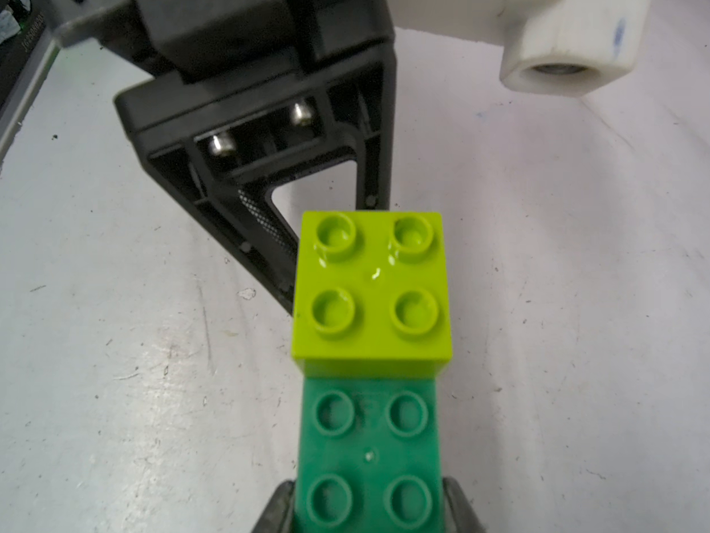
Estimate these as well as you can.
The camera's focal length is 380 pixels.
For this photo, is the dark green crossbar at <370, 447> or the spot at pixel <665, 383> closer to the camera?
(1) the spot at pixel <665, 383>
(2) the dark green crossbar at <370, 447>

2

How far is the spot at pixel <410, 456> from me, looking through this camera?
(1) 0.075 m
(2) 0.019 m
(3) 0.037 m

1

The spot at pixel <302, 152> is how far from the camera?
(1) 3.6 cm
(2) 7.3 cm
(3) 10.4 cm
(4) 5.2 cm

3

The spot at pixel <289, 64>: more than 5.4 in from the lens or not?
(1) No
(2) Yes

1

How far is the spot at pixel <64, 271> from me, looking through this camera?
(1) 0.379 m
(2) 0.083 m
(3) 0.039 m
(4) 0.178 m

4

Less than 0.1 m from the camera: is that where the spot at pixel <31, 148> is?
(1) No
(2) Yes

1

